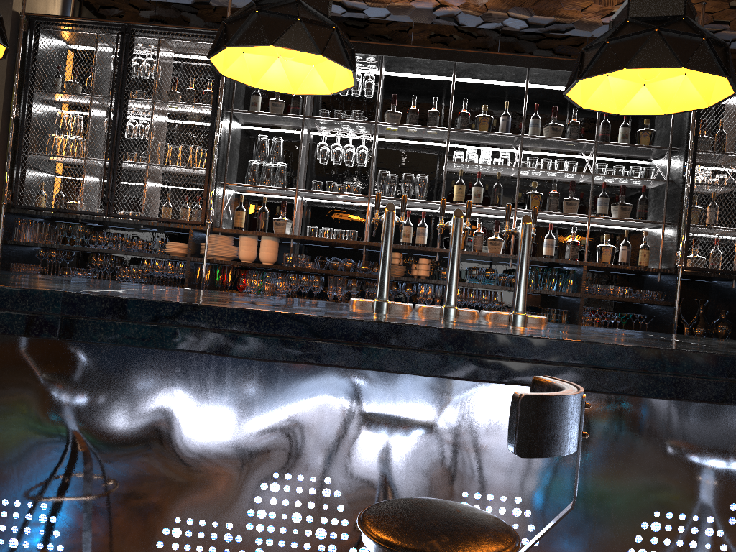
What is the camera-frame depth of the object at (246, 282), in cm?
497.6
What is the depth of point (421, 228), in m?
5.027
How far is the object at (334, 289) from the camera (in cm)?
507.1
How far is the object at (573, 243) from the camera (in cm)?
503.1
